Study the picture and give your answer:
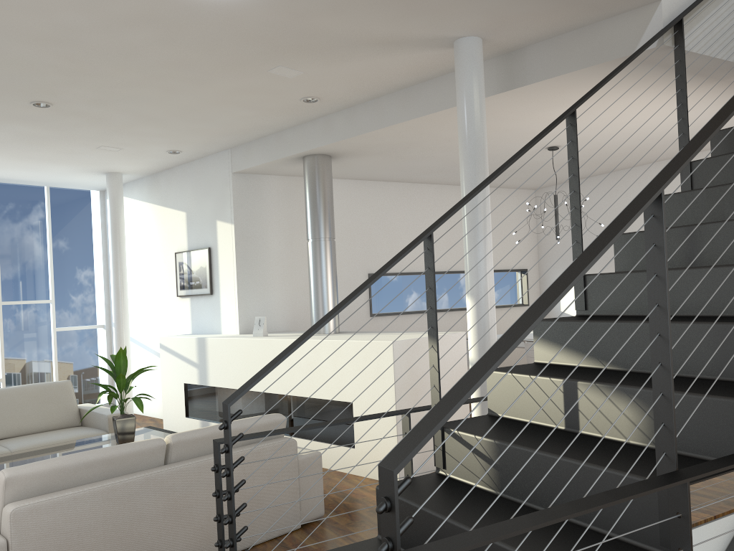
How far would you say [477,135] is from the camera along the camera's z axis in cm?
321

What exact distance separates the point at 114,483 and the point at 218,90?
2.41 meters

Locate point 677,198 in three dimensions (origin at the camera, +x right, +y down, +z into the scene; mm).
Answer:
(1321, -399, 2708)

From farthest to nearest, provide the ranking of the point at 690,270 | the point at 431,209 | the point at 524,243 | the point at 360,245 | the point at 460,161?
the point at 524,243 → the point at 431,209 → the point at 360,245 → the point at 460,161 → the point at 690,270

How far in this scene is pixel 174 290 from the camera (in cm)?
602

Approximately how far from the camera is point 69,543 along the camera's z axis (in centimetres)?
233

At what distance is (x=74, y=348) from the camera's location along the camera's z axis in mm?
6751

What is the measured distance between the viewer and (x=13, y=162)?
5450 mm

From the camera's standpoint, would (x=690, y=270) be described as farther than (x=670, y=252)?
No

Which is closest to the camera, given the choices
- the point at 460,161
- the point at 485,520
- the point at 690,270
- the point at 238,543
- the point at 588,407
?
the point at 485,520

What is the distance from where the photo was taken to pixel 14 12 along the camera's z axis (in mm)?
2720

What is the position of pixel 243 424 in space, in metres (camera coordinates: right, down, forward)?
(-0.57, 0.61, 2.95)

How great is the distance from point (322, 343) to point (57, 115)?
7.56 ft

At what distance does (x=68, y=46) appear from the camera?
310 centimetres

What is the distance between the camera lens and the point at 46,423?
4736mm

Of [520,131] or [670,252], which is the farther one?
[520,131]

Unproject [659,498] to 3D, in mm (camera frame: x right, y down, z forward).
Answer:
(666, 468, 1445)

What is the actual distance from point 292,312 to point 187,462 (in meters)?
2.92

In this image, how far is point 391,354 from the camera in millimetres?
3745

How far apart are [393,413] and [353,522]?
120cm

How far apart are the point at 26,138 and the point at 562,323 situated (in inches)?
166

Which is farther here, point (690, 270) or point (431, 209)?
point (431, 209)

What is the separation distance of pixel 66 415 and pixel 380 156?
123 inches
